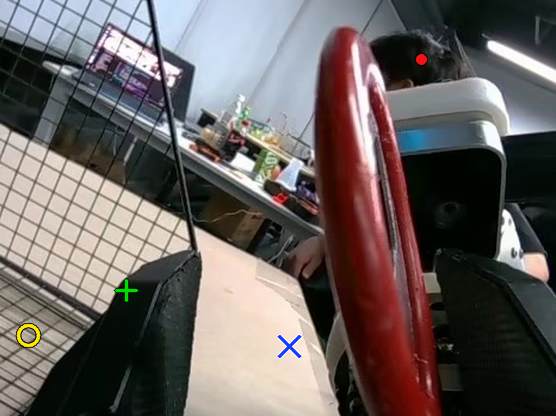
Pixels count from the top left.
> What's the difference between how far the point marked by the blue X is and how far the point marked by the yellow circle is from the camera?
17.0 centimeters
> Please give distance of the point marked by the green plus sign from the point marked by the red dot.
99.8 centimeters
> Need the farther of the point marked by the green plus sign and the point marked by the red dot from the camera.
the point marked by the red dot
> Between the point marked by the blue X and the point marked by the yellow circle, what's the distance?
23.2 centimeters
